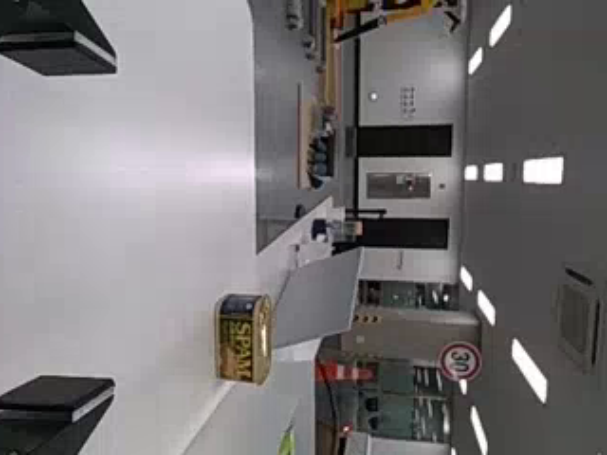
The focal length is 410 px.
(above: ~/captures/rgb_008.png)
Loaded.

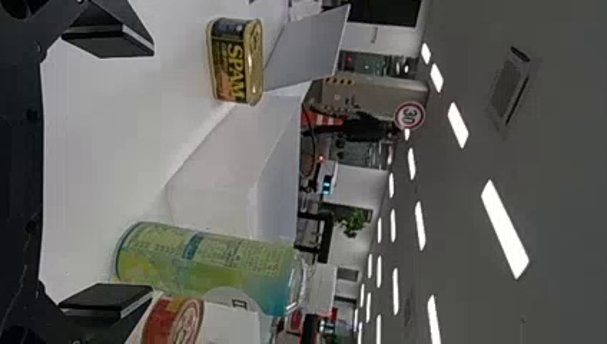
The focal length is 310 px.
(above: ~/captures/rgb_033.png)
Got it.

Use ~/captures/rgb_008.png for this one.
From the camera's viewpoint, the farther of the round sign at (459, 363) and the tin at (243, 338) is the round sign.
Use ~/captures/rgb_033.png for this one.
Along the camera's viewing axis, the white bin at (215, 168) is thirty-three centimetres out.
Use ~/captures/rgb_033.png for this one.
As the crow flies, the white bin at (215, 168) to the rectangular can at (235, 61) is thirteen centimetres.
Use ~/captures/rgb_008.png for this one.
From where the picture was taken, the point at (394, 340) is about seven hundred eighty-nine centimetres away.
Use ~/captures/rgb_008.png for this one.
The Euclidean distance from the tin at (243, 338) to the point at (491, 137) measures seven hundred thirty-six centimetres.
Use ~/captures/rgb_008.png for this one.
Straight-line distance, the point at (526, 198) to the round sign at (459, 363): two hundred twenty-four centimetres.
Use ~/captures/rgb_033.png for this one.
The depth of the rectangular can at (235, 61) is thirty-five centimetres.
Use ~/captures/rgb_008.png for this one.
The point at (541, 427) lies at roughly four hundred thirty-six centimetres from the camera.
